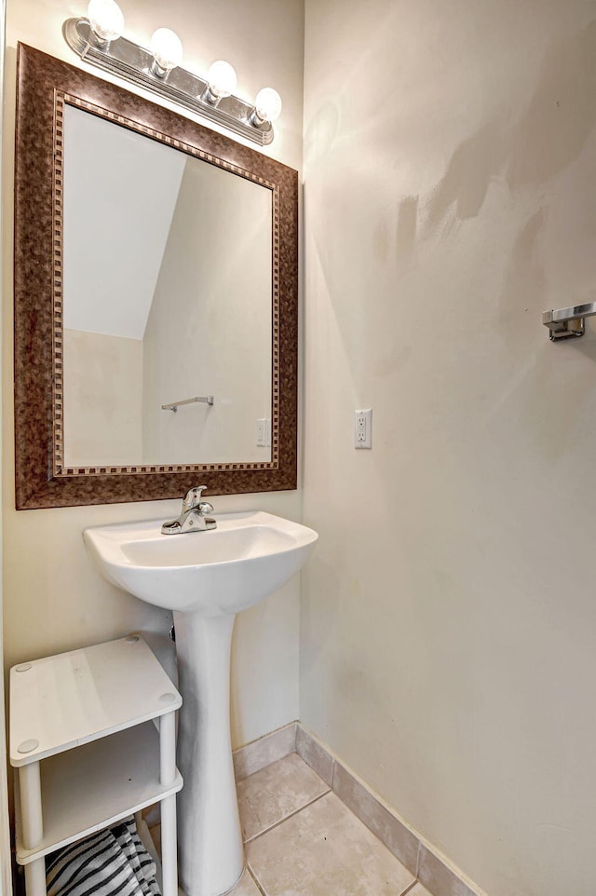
Q1. please estimate depth for the mirror glass located at <163, 303>
Report lengths in feet.
A1. 4.2 ft.

Q2. How far off is the mirror glass located at <163, 303> from the shelf surface located at <85, 698> (feet)?
A2. 2.9 ft.

Q3. How far from the camera would you say the shelf surface located at <85, 698> is (feet)?
A3. 3.2 ft.

Q4. What is the Euclidean distance between the chrome light bar located at <169, 84> and point <213, 390> (feet)?
A4. 2.4 ft.

Q5. Say the depth of the chrome light bar located at <169, 84>. Report lengths in feet.
A5. 4.0 ft.

Q6. Give me the range from the camera to point <372, 641>. Report lengths in feet.
A6. 4.1 ft.

Q7. Report the depth value at point <489, 749>. Report lengths in feet.
A7. 3.3 ft.

